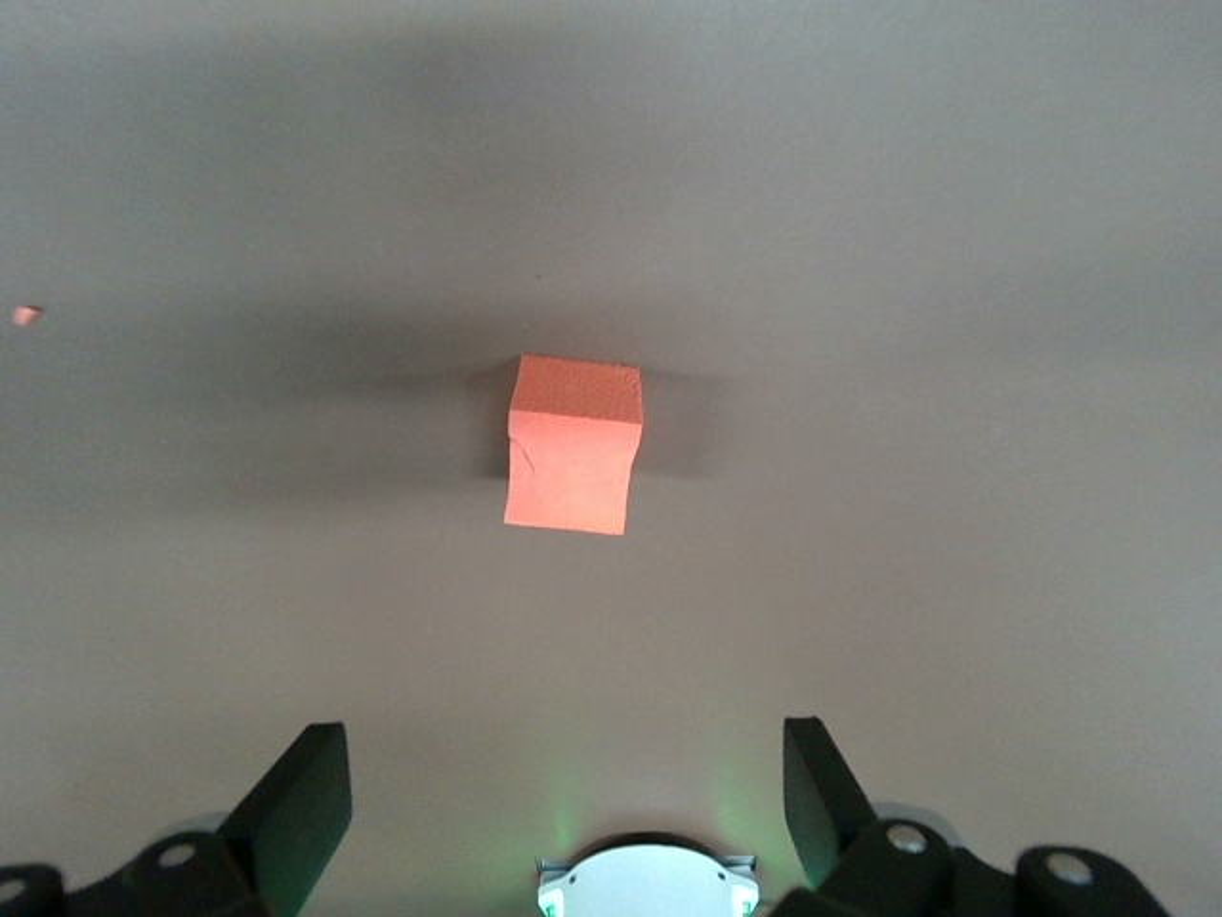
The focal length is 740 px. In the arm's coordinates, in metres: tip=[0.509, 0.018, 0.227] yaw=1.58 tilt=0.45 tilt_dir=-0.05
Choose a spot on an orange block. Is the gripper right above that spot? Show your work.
Orange block: pixel (575, 411)
Spot straight below the gripper: (599, 326)
Error right in the picture ≈ -0.010 m
Error up in the picture ≈ -0.019 m
Picture right, in the arm's axes = (cos(yaw), sin(yaw)) = (cos(1.58), sin(1.58)) = (-0.009, 1.000)
Picture up, in the arm's axes = (-sin(yaw), cos(yaw)) = (-1.000, -0.009)
Move = error right * picture right + error up * picture up = -0.010 * (-0.009, 1.000) + (-0.019) * (-1.000, -0.009) = (0.019, -0.010) m
Goal = tip + move = (0.509, 0.018) + (0.019, -0.010) = (0.528, 0.008) m
Length of the move = sqrt(0.019^2 + (-0.010)^2) = 0.021 m
Lined up (within 0.02 m)? 0.021 >= 0.02, so no
